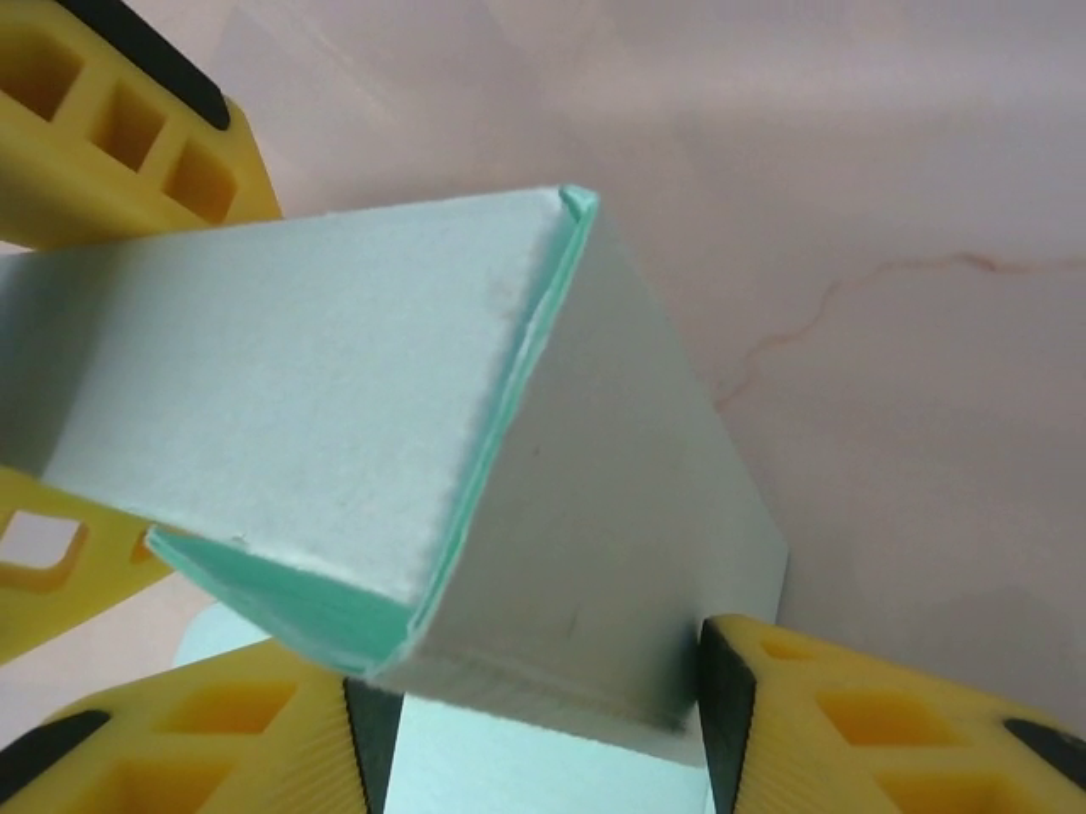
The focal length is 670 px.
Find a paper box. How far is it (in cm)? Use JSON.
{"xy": [431, 440], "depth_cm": 5.3}
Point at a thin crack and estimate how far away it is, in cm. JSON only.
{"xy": [974, 262], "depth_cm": 13.1}
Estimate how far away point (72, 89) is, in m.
0.089
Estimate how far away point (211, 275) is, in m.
0.079
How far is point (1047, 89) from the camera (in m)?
0.134
